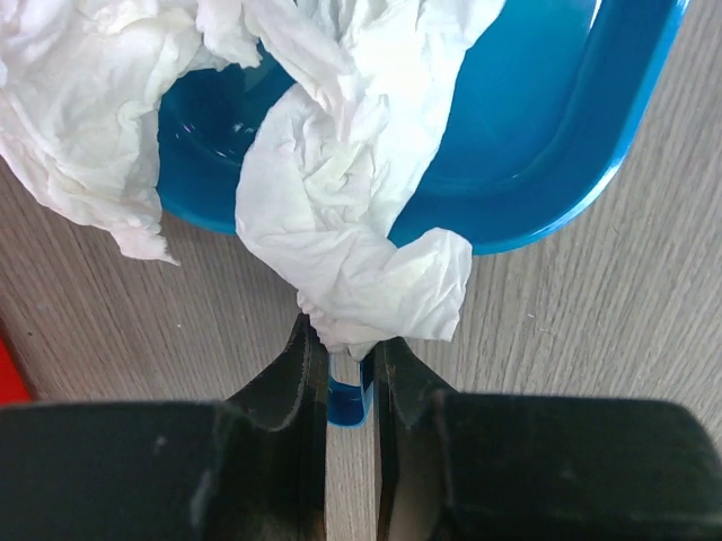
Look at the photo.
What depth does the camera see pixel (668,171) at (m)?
0.121

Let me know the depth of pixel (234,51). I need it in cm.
8.4

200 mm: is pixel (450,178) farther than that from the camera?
No.

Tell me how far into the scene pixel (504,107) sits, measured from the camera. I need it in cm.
11.0

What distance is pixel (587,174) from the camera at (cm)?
9.5

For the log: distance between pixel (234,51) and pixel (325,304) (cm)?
5.3

